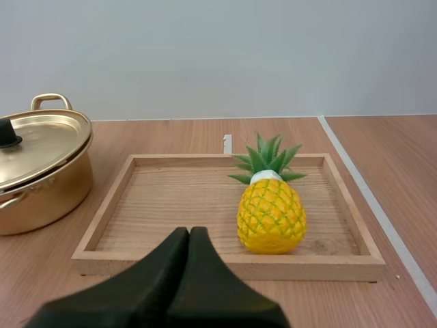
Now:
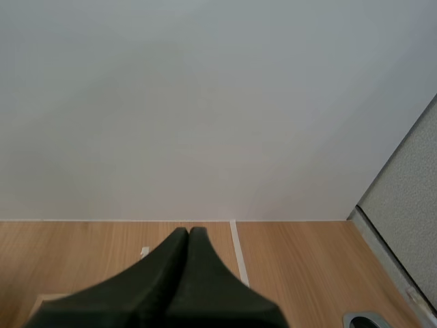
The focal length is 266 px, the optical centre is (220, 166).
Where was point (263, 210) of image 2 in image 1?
[358, 98]
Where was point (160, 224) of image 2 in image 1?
[240, 120]
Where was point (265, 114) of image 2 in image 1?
out of view
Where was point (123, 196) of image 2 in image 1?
[203, 83]
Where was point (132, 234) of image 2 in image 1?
[212, 126]
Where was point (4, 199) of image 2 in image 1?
[95, 94]
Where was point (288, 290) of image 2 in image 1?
[403, 165]
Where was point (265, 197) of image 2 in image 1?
[360, 77]
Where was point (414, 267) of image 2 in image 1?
out of view
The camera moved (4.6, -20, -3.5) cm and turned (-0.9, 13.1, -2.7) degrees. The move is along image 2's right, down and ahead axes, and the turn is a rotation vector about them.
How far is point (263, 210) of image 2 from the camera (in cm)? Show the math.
Match in image 1: (358, 98)
Lens distortion: small
With the camera's turn undone = (358, 98) rotated by (0.9, -13.1, 2.7) degrees = (291, 104)
Parallax in y = 104 - 210 = -106 px
Pixels from centre = 104 - 166 = -62 px
Depth = (focal length * move down - pixels from centre * move ahead) / parallax = (266 * (-20) - (-62) * (-3.5)) / (-106) = (-5320 - 217) / (-106) = -5537 / (-106) = 52.2 cm
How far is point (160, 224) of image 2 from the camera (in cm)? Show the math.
Match in image 1: (240, 120)
Lens distortion: small
With the camera's turn undone = (240, 120) rotated by (0.9, -13.1, 2.7) degrees = (181, 115)
Parallax in y = 115 - 224 = -109 px
Pixels from centre = 115 - 166 = -51 px
Depth = (focal length * move down - pixels from centre * move ahead) / parallax = (266 * (-20) - (-51) * (-3.5)) / (-109) = (-5320 - 178.5) / (-109) = -5498.5 / (-109) = 50.4 cm
